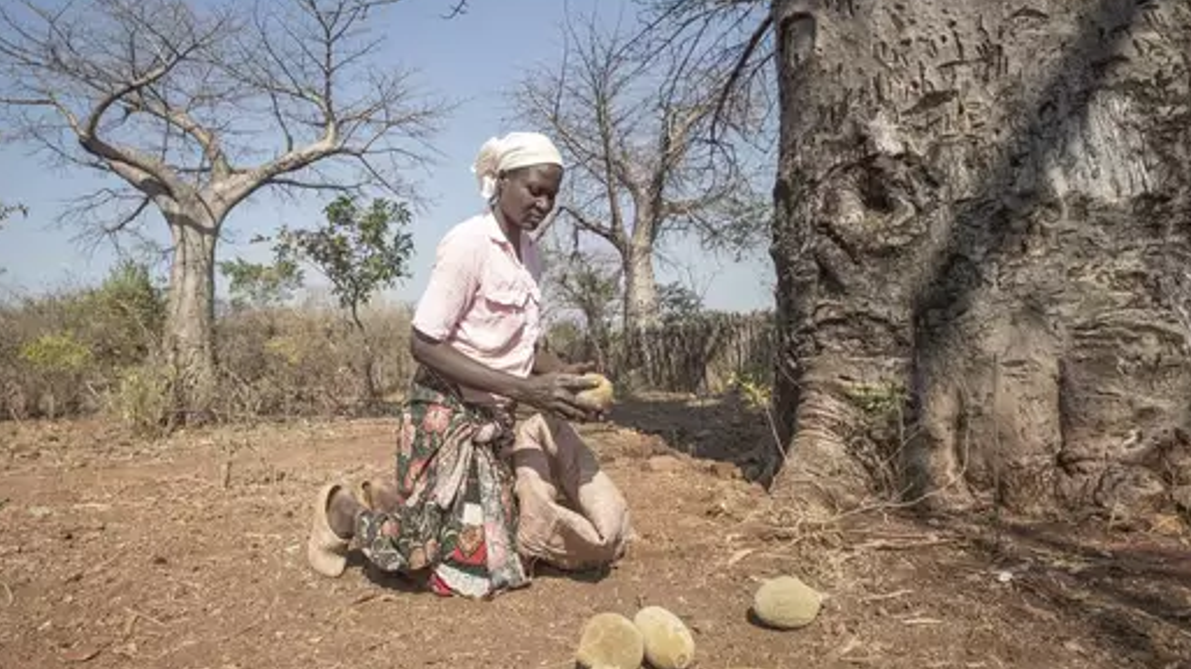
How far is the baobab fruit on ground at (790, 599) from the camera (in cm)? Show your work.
Endpoints: (751, 602), (823, 602)
Real size: about 16.9 cm
Size in the image = 823 - 751 = 72 px
Focal length: about 780 px
Depth = focal length * real size / size in the image = 780 * 16.9 / 72 = 183.1 cm
